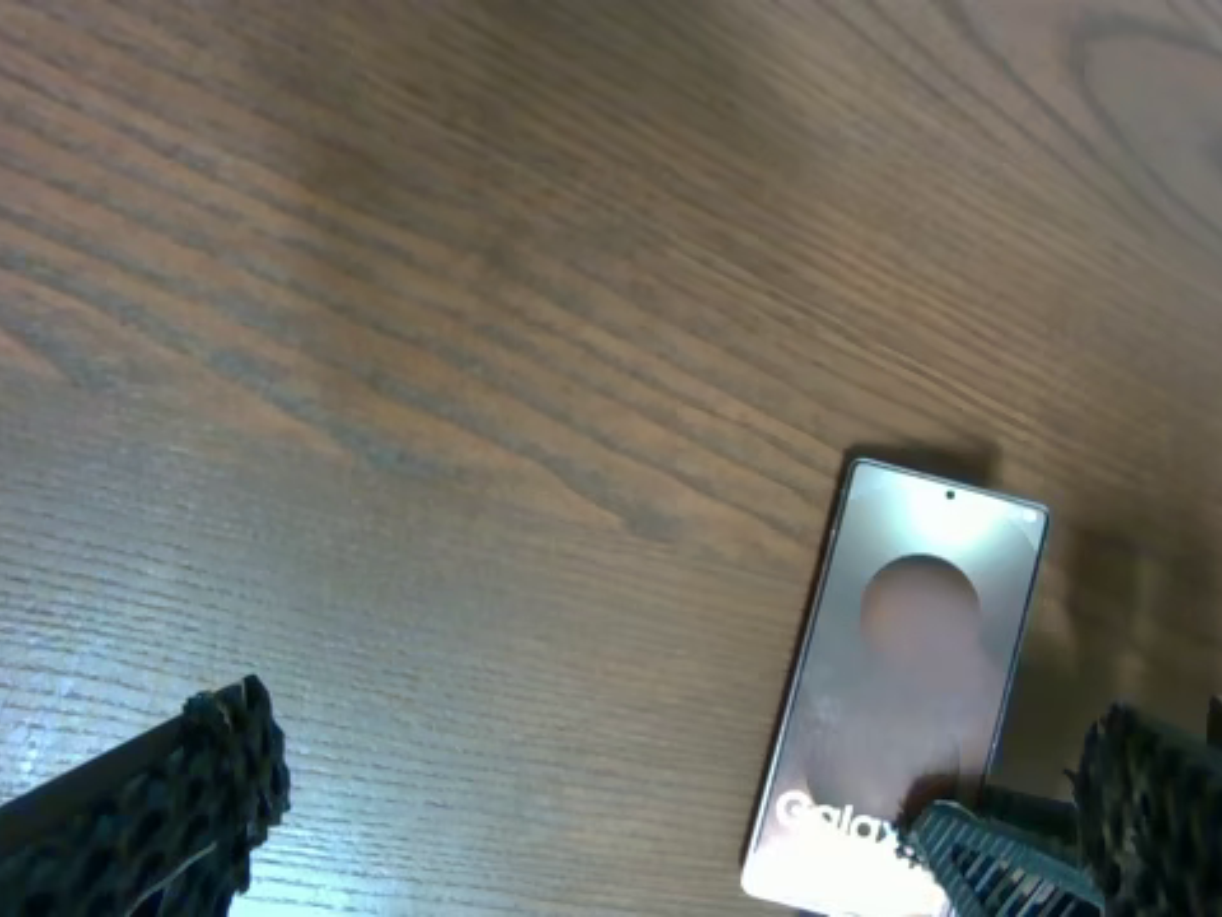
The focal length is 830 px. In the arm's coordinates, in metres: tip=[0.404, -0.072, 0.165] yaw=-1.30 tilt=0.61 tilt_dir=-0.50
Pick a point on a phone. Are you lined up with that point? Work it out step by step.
Phone: pixel (912, 635)
Where the gripper would land if lowered straight down: (432, 551)
Gap right in the image ≈ 0.178 m
Gap up in the image ≈ -0.040 m
Image right, in the arm's axes = (cos(yaw), sin(yaw)) = (cos(-1.30), sin(-1.30)) = (0.267, -0.964)
Image up, in the arm's axes = (-sin(yaw), cos(yaw)) = (0.964, 0.267)
Move = gap right · image right + gap up · image up = 0.178 · (0.267, -0.964) + (-0.040) · (0.964, 0.267) = (0.009, -0.182) m
Goal = tip + move = (0.404, -0.072) + (0.009, -0.182) = (0.413, -0.254) m
Distance to move = √(0.009² + (-0.182)²) = 0.182 m
Lined up (within 0.02 m)? 0.182 ≥ 0.02, so no
